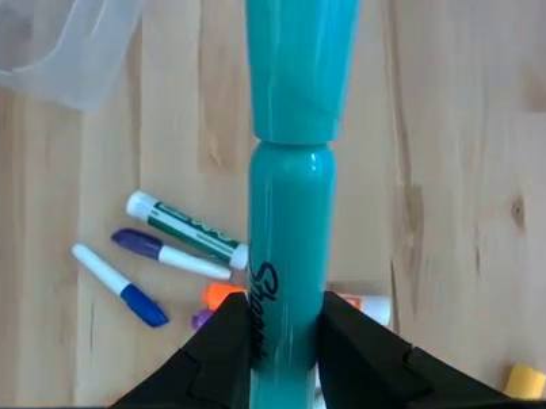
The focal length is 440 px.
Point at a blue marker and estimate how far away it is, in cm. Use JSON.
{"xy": [140, 304], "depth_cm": 30.2}
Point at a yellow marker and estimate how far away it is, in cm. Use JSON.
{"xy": [526, 385], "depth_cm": 26.2}
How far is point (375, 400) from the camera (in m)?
0.068
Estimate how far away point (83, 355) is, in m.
0.313
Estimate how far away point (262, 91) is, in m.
0.072
